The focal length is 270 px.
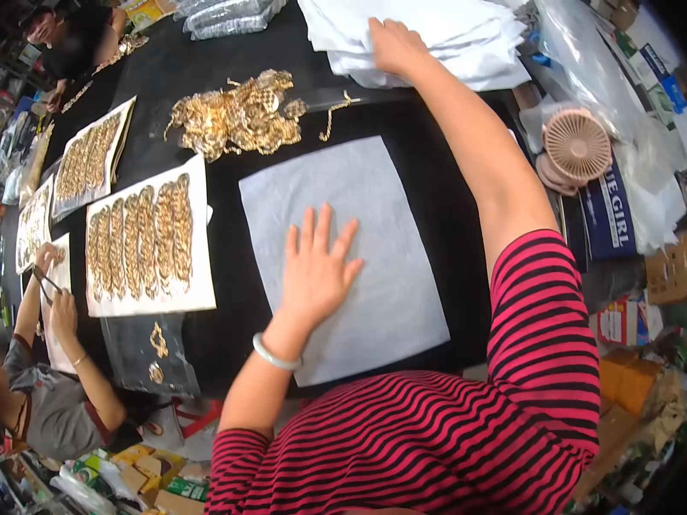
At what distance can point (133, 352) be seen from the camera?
0.391 meters

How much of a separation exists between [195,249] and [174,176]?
16.7cm

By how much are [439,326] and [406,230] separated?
0.156 metres

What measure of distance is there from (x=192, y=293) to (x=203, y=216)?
0.436ft

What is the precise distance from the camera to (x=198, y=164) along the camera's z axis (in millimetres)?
407

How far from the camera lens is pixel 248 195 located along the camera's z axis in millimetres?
409

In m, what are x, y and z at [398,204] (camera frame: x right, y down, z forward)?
(0.086, -0.082, 0.398)

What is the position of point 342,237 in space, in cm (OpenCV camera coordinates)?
(-0.1, -2.9, 38.2)

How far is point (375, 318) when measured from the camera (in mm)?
382

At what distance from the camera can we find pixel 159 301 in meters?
0.398

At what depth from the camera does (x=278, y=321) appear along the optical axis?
345mm

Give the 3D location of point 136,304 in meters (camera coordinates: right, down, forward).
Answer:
(-0.409, 0.095, 0.399)

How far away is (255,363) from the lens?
0.321m

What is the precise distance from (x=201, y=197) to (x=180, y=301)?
0.606ft

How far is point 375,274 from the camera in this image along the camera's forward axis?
390mm

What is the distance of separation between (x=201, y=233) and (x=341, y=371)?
315 mm

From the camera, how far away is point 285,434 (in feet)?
0.888

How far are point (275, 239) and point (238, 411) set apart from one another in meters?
0.262
